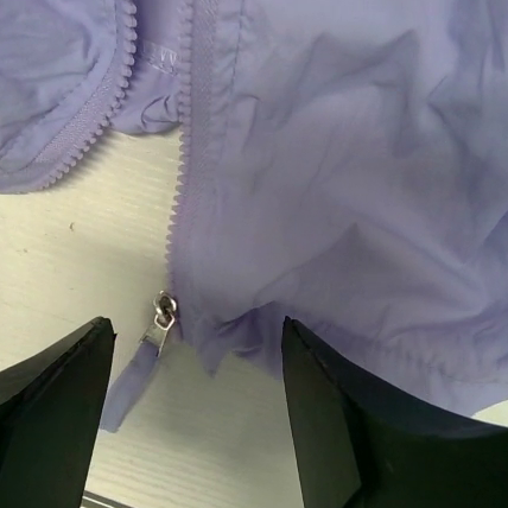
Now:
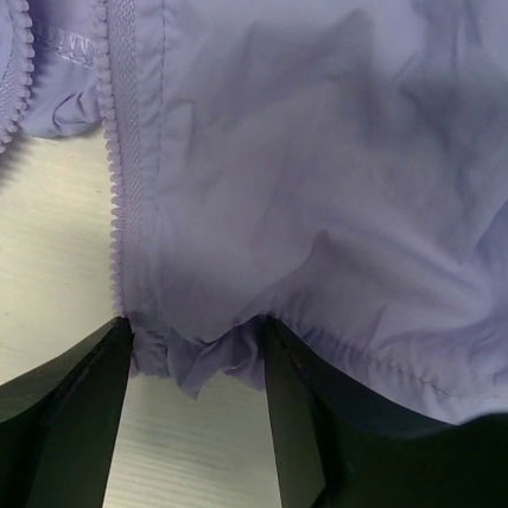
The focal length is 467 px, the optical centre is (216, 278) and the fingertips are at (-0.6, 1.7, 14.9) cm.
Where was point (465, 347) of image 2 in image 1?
[468, 336]
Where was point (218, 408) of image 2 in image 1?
[232, 390]
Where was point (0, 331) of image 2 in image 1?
[63, 305]
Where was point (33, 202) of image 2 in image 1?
[109, 189]
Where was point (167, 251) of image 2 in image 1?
[215, 230]
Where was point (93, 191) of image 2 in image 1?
[162, 183]
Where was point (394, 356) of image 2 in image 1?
[404, 344]
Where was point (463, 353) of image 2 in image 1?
[468, 341]
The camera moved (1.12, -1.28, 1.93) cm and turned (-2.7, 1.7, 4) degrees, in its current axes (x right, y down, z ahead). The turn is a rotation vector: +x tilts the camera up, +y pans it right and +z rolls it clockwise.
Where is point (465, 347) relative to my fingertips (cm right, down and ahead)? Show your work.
Match in image 1: (468, 336)
Lens distortion: small
With the camera's turn undone = (468, 336) rotated by (2.7, -1.7, -4) degrees = (452, 296)
Disparity in y = 296 − 347 = -51 px
Pixels from centre = 296 − 278 = 18 px
Depth = (focal length × move down − pixels from centre × move ahead) / disparity = (467 × (-1.28) − 18 × 1.93) / (-51) = (-597.76 − 34.74) / (-51) = -632.5 / (-51) = 12.4 cm
Right of the camera = (x − centre x) × depth / focal length = (465 − 216) × 12.4 / 467 = 6.6 cm
Down from the camera = (y − centre y) × depth / focal length = (347 − 278) × 12.4 / 467 = 1.8 cm
Offset = (right, down, depth) − fingertips = (6.6, 1.8, 12.4) − (-0.6, 1.7, 14.9) = (7.2, 0.1, -2.5) cm
Between the fingers? no
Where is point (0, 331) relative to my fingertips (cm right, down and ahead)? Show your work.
Match in image 1: (63, 305)
Lens distortion: small
With the camera's turn undone = (63, 305) rotated by (2.7, -1.7, -4) degrees = (49, 294)
Disparity in x = 49 − 0 = 49 px
Pixels from centre = 49 − 216 = -167 px
Depth = (focal length × move right − pixels from centre × move ahead) / disparity = (467 × 1.12 − (-167) × 1.93) / 49 = (523.04 − (-322.31)) / 49 = 845.35 / 49 = 17.3 cm
Right of the camera = (x − centre x) × depth / focal length = (0 − 216) × 17.3 / 467 = -8.0 cm
Down from the camera = (y − centre y) × depth / focal length = (331 − 278) × 17.3 / 467 = 2.0 cm
Offset = (right, down, depth) − fingertips = (-8.0, 2.0, 17.3) − (-0.6, 1.7, 14.9) = (-7.4, 0.3, 2.4) cm
Between the fingers? no
